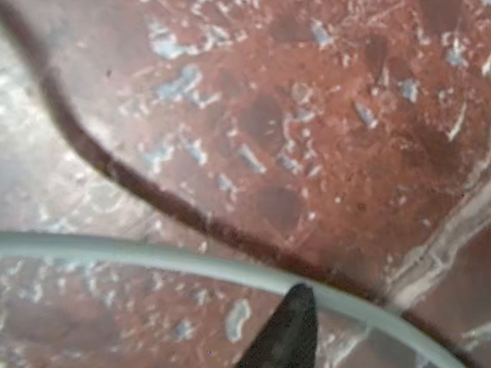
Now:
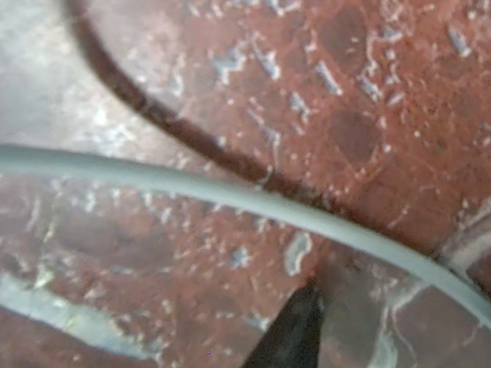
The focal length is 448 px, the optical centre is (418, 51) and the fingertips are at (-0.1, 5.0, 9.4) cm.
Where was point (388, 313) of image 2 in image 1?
[329, 367]
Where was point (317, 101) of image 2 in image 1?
[243, 180]
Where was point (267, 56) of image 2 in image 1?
[193, 145]
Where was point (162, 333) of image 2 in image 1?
out of view
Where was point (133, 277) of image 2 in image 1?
[83, 360]
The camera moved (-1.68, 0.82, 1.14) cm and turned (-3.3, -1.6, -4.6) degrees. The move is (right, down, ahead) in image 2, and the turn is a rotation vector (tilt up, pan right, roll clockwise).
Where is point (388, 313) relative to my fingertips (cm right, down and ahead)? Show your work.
In image 1: (329, 367)
Lens distortion: small
With the camera's turn undone = (329, 367) rotated by (3.3, 1.6, 4.6) degrees = (322, 321)
Disparity in x = 322 - 388 = -66 px
Pixels from centre = 322 - 418 = -96 px
Depth = (focal length * move right - pixels from centre * move ahead) / disparity = (448 * (-1.68) - (-96) * 1.14) / (-66) = (-752.64 - (-109.44)) / (-66) = -643.2 / (-66) = 9.7 cm
Right of the camera ~ -0.7 cm
Down from the camera ~ 5.4 cm
Offset = (right, down, depth) - fingertips = (-0.7, 5.4, 9.7) - (-0.1, 5.0, 9.4) = (-0.6, 0.4, 0.3) cm
Between the fingers? yes
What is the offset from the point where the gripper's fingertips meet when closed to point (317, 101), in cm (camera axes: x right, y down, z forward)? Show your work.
In image 1: (243, 180)
Lens distortion: small
With the camera's turn undone = (243, 180) rotated by (3.3, 1.6, 4.6) degrees = (251, 138)
Disparity in x = 251 - 317 = -66 px
Pixels from centre = 251 - 418 = -167 px
Depth = (focal length * move right - pixels from centre * move ahead) / disparity = (448 * (-1.68) - (-167) * 1.14) / (-66) = (-752.64 - (-190.38)) / (-66) = -562.26 / (-66) = 8.5 cm
Right of the camera = (x - centre x) * depth / focal length = (317 - 418) * 8.5 / 448 = -1.9 cm
Down from the camera = (y - centre y) * depth / focal length = (101 - 51) * 8.5 / 448 = 0.9 cm
Offset = (right, down, depth) - fingertips = (-1.9, 0.9, 8.5) - (-0.1, 5.0, 9.4) = (-1.8, -4.1, -0.9) cm
Between the fingers? no
